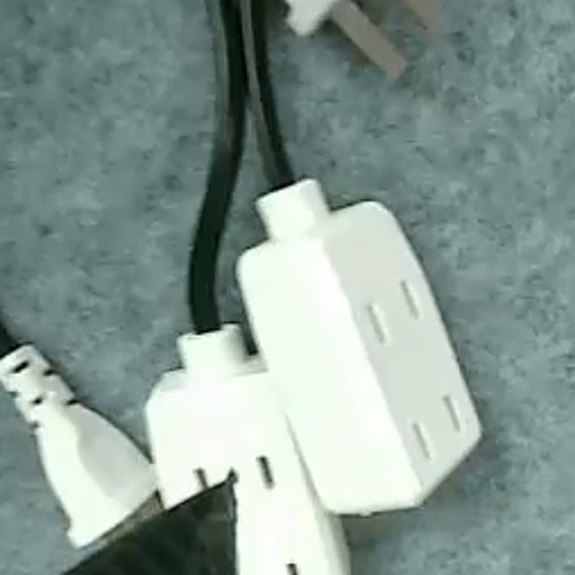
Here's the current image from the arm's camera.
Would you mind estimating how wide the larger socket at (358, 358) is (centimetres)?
3.0cm
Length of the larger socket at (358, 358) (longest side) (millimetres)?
57mm
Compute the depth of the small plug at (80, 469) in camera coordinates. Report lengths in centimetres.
19.2cm
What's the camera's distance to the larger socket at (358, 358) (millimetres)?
164mm
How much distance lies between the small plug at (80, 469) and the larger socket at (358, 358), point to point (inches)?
2.4in
